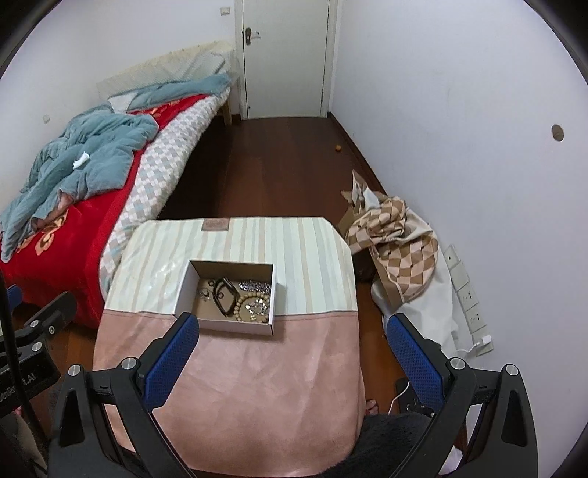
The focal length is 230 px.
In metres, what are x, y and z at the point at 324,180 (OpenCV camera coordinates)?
(0.218, -0.464, 1.466)

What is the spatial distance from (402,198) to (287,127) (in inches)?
56.98

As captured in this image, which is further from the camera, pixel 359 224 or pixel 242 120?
pixel 242 120

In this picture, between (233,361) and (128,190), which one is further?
(128,190)

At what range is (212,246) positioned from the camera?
536mm

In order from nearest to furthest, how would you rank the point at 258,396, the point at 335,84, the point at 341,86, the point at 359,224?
the point at 258,396
the point at 359,224
the point at 341,86
the point at 335,84

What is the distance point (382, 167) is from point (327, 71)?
4.569ft

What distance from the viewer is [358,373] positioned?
372 millimetres

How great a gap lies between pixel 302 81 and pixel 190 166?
1425 mm

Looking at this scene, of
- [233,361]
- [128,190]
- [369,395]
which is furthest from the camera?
[369,395]

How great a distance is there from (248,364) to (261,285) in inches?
6.66

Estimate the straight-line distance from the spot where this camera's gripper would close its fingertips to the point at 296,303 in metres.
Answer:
0.335

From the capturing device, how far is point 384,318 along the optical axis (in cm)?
84.0

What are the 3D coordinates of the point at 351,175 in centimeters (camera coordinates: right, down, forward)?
(42.2, -52.6, 151.8)

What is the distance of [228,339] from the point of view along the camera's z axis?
404mm

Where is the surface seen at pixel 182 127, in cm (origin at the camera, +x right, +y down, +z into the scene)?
(-57.6, -64.3, 96.7)

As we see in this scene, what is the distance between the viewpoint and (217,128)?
2008 mm

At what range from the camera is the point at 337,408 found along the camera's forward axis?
328 mm

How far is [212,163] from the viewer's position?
158.6 cm

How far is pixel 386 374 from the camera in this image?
74.0 cm

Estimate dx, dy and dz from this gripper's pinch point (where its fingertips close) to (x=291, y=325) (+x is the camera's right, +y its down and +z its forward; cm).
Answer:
(-0.2, 11.2, 29.8)

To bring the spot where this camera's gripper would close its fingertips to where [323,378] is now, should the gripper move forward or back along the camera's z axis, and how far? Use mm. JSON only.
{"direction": "forward", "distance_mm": 234}

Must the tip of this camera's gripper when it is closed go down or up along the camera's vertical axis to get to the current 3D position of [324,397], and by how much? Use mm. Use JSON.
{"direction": "down", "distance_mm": 229}

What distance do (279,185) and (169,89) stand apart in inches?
54.14

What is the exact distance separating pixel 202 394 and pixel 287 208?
109.2 centimetres

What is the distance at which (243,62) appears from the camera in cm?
159.8
